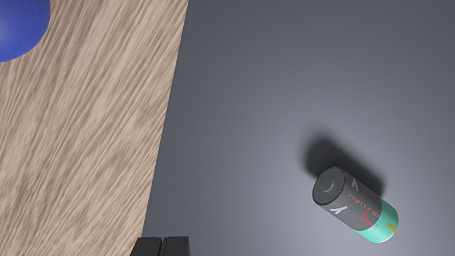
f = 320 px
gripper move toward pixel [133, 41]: 1.6 in left, then 1.6 in up, then 5.1 in forward
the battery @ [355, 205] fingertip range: 6.4 in
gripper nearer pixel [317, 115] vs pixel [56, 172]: pixel [317, 115]
